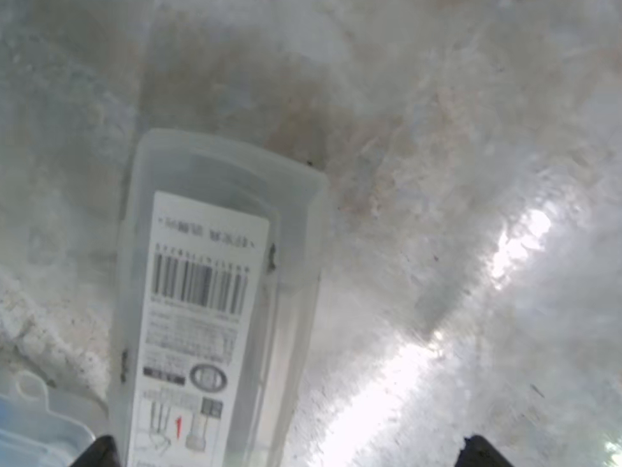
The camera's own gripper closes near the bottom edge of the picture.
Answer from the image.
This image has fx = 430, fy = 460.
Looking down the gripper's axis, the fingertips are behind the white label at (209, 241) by 1.8 centimeters.
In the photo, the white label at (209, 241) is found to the left of the gripper.
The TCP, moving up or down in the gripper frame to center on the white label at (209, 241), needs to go 4.2 centimeters up.
